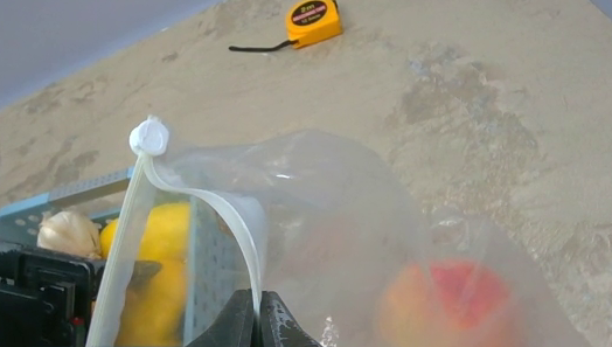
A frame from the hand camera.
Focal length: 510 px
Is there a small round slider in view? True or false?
True
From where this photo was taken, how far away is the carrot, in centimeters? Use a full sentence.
I'd need a view that shows the carrot, and this one doesn't.
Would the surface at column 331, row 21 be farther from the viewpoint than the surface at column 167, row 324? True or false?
True
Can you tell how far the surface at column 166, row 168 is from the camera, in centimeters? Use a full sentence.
From the viewpoint of this photo, the surface at column 166, row 168 is 20.2cm away.
